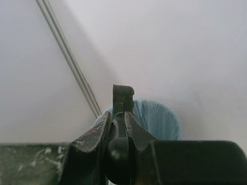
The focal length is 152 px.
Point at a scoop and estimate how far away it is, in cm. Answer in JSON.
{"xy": [122, 94], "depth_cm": 18.3}
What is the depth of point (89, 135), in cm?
8.7
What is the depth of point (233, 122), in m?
0.40
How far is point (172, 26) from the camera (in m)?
0.35
